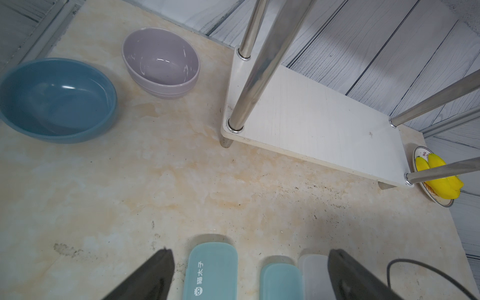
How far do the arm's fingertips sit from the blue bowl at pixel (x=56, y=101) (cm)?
33.4
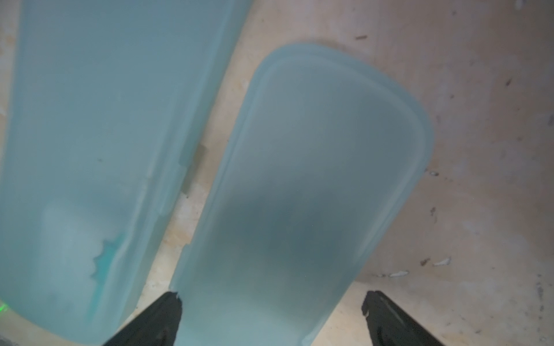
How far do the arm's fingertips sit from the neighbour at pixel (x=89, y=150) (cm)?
11.2
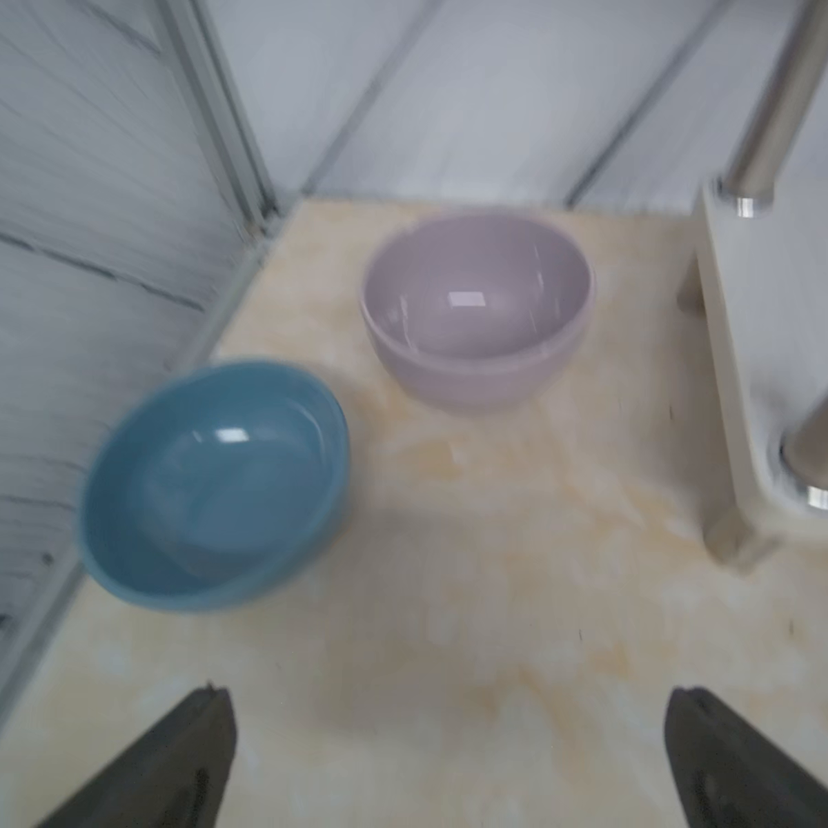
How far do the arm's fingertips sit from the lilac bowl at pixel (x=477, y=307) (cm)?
21.0
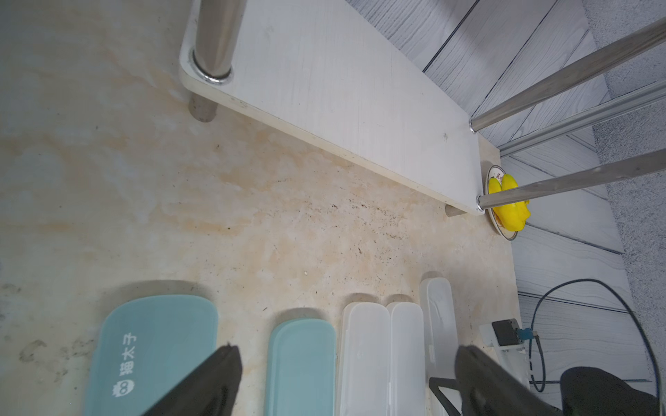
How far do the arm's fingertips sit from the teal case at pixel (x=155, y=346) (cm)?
16.6
